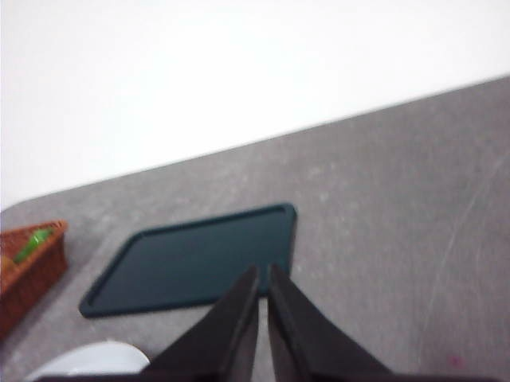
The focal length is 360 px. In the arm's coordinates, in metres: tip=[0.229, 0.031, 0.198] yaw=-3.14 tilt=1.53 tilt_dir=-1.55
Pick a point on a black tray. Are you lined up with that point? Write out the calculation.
Black tray: at (190, 263)
Where the gripper would land if lowered vertically: below the picture
Gap right in the picture ≈ -0.148 m
Gap up in the picture ≈ 0.270 m
Picture right, in the arm's axes = (cos(yaw), sin(yaw)) = (cos(-3.14), sin(-3.14)) = (-1.000, -0.002)
Picture up, in the arm's axes = (-sin(yaw), cos(yaw)) = (0.002, -1.000)
Move = gap right × picture right + gap up × picture up = -0.148 × (-1.000, -0.002) + 0.270 × (0.002, -1.000) = (0.149, -0.270) m
Target = tip + move = (0.229, 0.031) + (0.149, -0.270) = (0.378, -0.239) m
Distance to move = √(0.149² + (-0.270)²) = 0.308 m
Lined up (within 0.02 m)? 0.308 ≥ 0.02, so no
